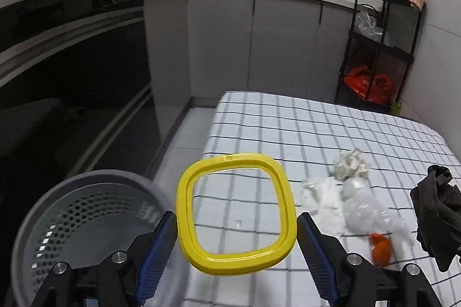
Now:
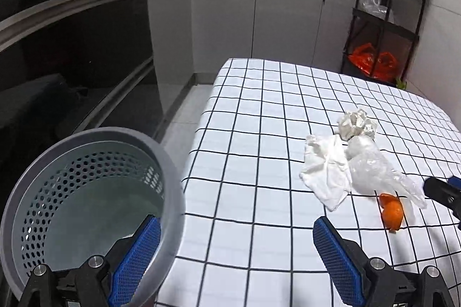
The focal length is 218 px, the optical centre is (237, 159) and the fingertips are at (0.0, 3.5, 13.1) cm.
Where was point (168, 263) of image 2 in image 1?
[179, 305]
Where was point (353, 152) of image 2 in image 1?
[347, 195]
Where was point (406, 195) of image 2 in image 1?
[395, 232]
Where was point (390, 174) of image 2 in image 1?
[381, 216]
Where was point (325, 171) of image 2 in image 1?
[320, 215]
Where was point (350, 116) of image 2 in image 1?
[345, 157]
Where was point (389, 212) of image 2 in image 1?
[379, 249]
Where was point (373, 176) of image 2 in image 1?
[365, 220]
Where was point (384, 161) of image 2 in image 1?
[375, 204]
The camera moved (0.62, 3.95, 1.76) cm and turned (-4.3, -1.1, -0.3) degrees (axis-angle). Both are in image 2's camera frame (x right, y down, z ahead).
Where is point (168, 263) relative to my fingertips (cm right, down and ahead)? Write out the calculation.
In image 1: (179, 305)
Lens distortion: too large to triangulate
Depth ≈ 16.8 cm
Right of the camera ≈ -6.0 cm
Down from the camera ≈ 9.1 cm
Offset = (right, down, depth) - fingertips = (-6.0, 9.1, 16.8) - (0.0, 3.5, 13.1) = (-6.0, 5.6, 3.7) cm
Would the fingertips close on that exact spot? no
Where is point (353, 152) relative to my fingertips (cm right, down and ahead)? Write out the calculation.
In image 1: (347, 195)
Lens distortion: too large to triangulate
Depth ≈ 26.3 cm
Right of the camera ≈ 15.6 cm
Down from the camera ≈ -0.9 cm
Offset = (right, down, depth) - fingertips = (15.6, -0.9, 26.3) - (0.0, 3.5, 13.1) = (15.6, -4.4, 13.2) cm
Would the fingertips close on that exact spot? no
